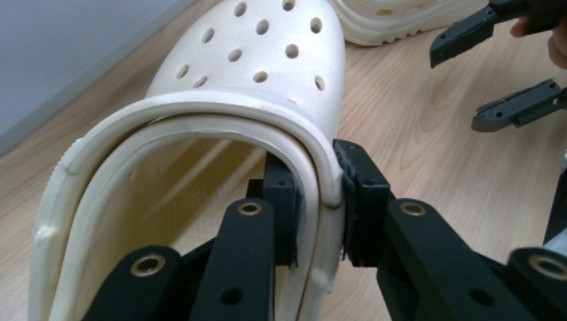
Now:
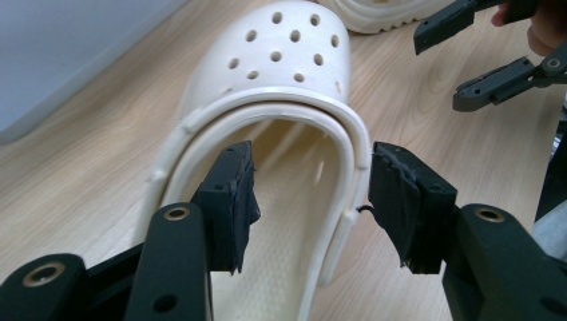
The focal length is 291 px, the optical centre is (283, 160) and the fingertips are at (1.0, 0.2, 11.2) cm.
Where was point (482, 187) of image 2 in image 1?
[487, 211]
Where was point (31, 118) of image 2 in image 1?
[13, 136]
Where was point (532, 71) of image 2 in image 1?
[559, 94]
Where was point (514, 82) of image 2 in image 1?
[539, 105]
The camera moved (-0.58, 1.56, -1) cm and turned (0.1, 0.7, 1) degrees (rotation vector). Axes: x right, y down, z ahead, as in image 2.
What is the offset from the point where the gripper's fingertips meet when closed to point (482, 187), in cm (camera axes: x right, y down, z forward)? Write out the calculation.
In image 1: (487, 211)
Lens distortion: small
Corrected for the turn = (487, 211) rotated by (-0.1, -0.7, -1) degrees = (483, 208)
Shift in y = 208 - 187 = 21 px
Pixels from centre = 208 - 160 = 48 px
Depth = (focal length * move down - pixels from centre * move ahead) / shift = (291 * 1.56 - 48 * (-1)) / 21 = (453.96 - (-48)) / 21 = 501.96 / 21 = 23.9 cm
Right of the camera ~ 16.5 cm
Down from the camera ~ 2.3 cm
Offset = (right, down, depth) - fingertips = (16.5, 2.3, 23.9) - (1.0, 0.2, 11.2) = (15.5, 2.1, 12.7) cm
If I closed now, would that point be between the fingertips? no
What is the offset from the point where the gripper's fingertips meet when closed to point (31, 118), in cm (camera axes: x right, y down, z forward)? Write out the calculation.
In image 1: (13, 136)
Lens distortion: small
Corrected for the turn = (13, 136) rotated by (-0.1, -0.7, -1) degrees = (6, 141)
Shift in x = 6 - 31 = -25 px
Pixels from centre = 6 - 283 = -277 px
Depth = (focal length * move right - pixels from centre * move ahead) / shift = (291 * (-0.58) - (-277) * (-1)) / (-25) = (-168.78 - 277) / (-25) = -445.78 / (-25) = 17.8 cm
Right of the camera ~ -15.6 cm
Down from the camera ~ -2.6 cm
Offset = (right, down, depth) - fingertips = (-15.6, -2.6, 17.8) - (1.0, 0.2, 11.2) = (-16.6, -2.8, 6.6) cm
If I closed now, would that point be between the fingertips? no
